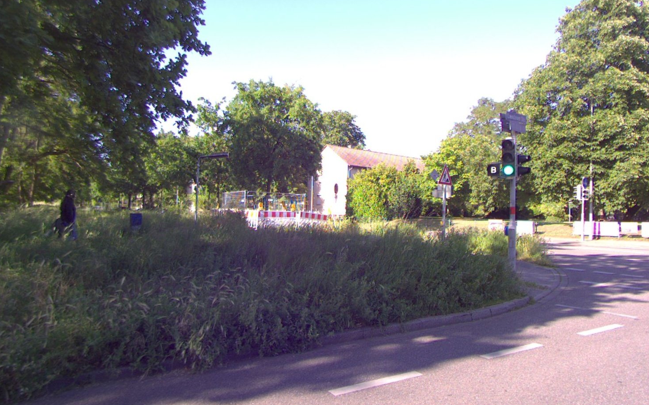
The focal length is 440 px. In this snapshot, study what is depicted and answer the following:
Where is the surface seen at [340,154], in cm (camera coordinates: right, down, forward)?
(205, -613, 5814)

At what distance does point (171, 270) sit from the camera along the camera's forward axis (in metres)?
6.82

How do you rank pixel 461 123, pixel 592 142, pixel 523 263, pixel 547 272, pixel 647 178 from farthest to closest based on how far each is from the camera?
pixel 461 123, pixel 592 142, pixel 647 178, pixel 523 263, pixel 547 272

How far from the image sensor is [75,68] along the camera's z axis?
18.6ft

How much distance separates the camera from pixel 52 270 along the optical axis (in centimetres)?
550

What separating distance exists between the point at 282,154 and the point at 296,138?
433 centimetres

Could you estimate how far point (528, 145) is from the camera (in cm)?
3132

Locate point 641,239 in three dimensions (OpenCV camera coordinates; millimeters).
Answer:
(17727, 1991, 24995)

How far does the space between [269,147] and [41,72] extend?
2520 centimetres

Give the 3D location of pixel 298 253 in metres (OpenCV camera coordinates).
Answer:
(-0.47, 0.87, 7.70)

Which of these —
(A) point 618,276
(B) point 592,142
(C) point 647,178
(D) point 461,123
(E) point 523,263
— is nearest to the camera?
(A) point 618,276

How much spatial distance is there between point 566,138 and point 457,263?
26855mm

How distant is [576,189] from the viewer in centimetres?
2736

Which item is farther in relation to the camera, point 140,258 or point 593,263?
point 593,263

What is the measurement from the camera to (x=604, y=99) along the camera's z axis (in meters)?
27.6

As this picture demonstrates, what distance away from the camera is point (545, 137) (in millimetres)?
28824

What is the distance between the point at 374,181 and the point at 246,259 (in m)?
40.9

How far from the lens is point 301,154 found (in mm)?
30770

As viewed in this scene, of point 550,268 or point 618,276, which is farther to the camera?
point 550,268

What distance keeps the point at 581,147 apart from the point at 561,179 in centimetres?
226

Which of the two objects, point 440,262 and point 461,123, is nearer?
point 440,262

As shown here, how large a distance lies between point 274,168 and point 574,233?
66.9ft

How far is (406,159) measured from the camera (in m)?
59.7
